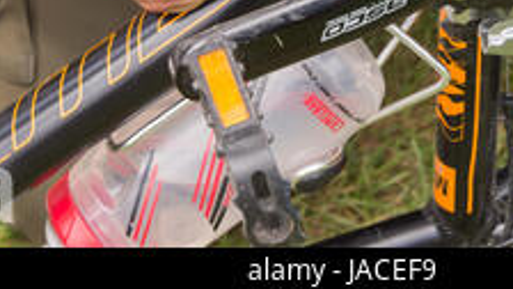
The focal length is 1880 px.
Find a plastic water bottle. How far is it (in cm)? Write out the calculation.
Location: (193, 170)
Opposite edges: (49, 237), (381, 79)
Size in pixels = √((381 − 49)² + (237 − 79)²) = 368 px
Physical size ≈ 19.5 cm
Depth = focal length × physical size / size in pixels = 1880 × 19.5 / 368 = 99.6 cm
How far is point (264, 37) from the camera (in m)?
0.805
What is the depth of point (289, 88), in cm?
94.9
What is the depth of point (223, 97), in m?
0.781
